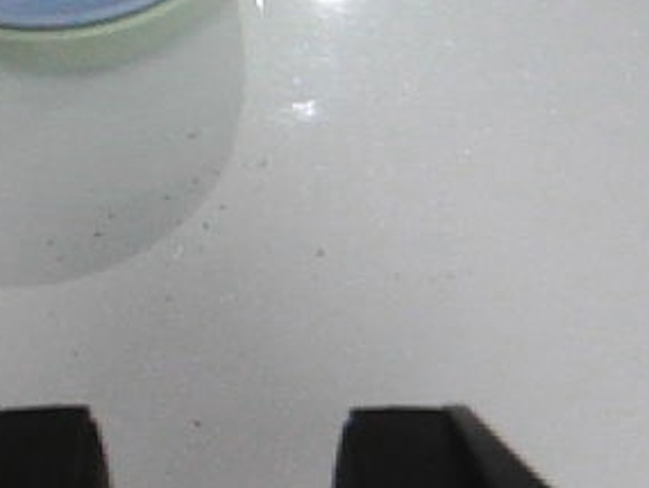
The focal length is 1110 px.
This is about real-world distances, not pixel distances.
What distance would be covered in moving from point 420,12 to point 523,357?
11.5cm

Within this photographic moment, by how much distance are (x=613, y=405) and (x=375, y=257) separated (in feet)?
0.25

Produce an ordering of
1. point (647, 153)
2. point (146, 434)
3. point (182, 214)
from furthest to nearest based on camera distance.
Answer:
point (647, 153), point (182, 214), point (146, 434)

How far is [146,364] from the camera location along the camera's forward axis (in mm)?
316

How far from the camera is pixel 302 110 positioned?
34.8 centimetres

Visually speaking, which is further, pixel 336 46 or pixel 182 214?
pixel 336 46

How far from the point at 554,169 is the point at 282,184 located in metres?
0.08

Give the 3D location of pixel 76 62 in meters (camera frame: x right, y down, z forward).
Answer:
(-0.070, -0.051, 0.309)

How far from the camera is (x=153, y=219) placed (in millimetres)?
330

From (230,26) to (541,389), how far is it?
0.477 feet

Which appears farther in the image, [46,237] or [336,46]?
[336,46]

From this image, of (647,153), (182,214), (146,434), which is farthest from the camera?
(647,153)

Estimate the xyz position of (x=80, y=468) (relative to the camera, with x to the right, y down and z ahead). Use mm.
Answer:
(-21, 20, 98)

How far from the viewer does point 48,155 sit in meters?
0.33

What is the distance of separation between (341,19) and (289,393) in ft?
0.40

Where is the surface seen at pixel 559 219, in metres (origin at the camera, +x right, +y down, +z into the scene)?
(0.070, -0.008, 0.346)

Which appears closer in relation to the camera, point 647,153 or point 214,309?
point 214,309

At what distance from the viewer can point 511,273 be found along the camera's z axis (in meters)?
0.34

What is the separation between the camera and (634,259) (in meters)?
0.34

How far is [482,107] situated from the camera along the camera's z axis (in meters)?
0.35

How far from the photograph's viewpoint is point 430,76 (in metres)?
0.36

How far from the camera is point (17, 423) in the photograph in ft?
0.34

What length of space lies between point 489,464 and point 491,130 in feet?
0.86
